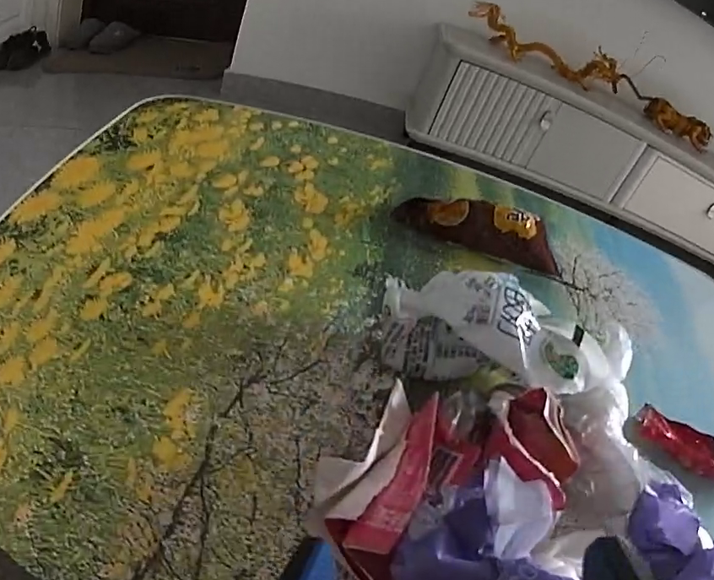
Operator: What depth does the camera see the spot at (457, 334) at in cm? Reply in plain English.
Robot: The spot at (457, 334) lies at roughly 20.9 centimeters from the camera.
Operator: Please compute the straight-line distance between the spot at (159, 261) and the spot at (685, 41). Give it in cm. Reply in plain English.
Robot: From the spot at (159, 261) to the spot at (685, 41) it is 173.9 centimeters.
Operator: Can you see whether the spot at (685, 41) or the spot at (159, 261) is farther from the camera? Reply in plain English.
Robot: In this photo, of the spot at (685, 41) and the spot at (159, 261), the more distant one is the spot at (685, 41).
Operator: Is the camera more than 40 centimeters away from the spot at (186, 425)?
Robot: No
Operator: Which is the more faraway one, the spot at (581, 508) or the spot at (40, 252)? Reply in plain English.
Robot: Of the spot at (581, 508) and the spot at (40, 252), the one farther from the camera is the spot at (40, 252).
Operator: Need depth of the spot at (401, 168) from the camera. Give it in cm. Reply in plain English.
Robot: The estimated depth of the spot at (401, 168) from the camera is 40.5 centimeters.
